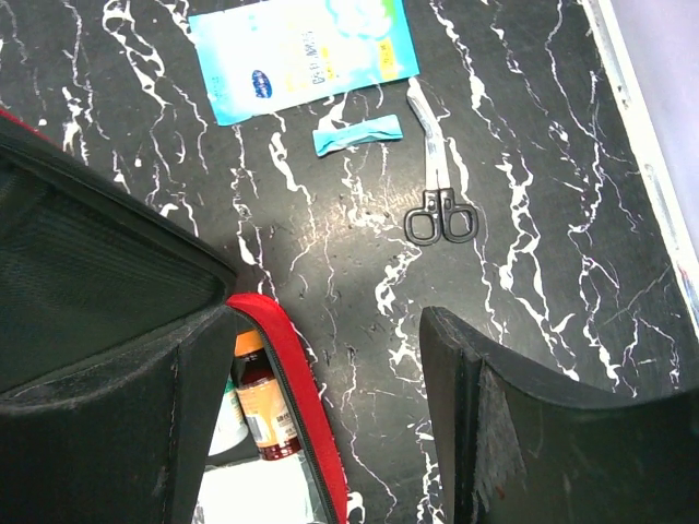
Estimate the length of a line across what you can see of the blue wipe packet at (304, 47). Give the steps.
True size ≈ 17.9 cm
Edge pixels: (201, 73), (408, 21)
Apparent size = √((408 - 201)² + (73 - 21)²) = 213 px
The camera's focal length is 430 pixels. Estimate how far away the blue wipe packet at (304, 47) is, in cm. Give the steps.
Distance from the camera = focal length · true size / apparent size = 430 · 17.9 / 213 = 36.1 cm
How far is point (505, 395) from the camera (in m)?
0.072
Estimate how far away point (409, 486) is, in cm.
37.7
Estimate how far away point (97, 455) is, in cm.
6.6
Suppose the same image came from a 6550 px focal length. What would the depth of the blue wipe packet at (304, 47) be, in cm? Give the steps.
Distance from the camera = focal length · true size / apparent size = 6550 · 17.9 / 213 = 550.4 cm
